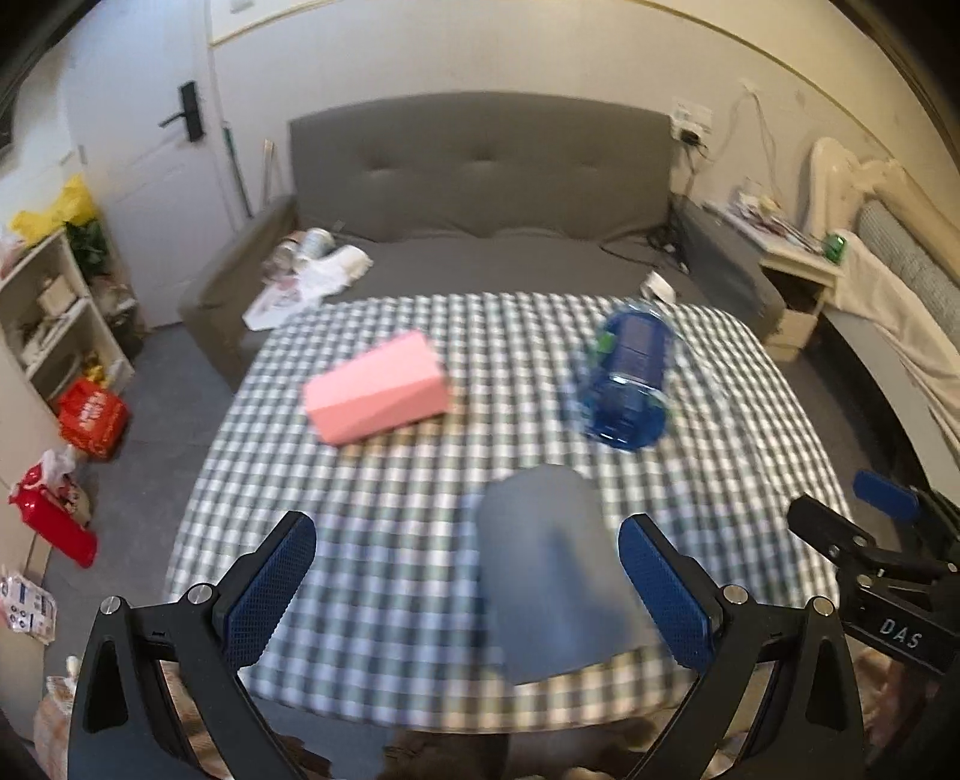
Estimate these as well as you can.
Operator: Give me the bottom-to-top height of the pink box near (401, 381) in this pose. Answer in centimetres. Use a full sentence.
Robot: As it sits, the pink box near (401, 381) is 6.1 cm tall.
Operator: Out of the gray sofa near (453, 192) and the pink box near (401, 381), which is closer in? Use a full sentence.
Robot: Of the pink box near (401, 381) and the gray sofa near (453, 192), the one nearer the lens is the pink box.
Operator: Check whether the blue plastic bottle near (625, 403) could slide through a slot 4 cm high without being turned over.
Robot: no
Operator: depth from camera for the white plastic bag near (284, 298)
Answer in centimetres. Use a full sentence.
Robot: The camera is separated from the white plastic bag near (284, 298) by 81.7 cm.
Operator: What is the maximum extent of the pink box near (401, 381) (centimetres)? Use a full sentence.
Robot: Lengthwise, the pink box near (401, 381) comes in at around 9.7 cm.
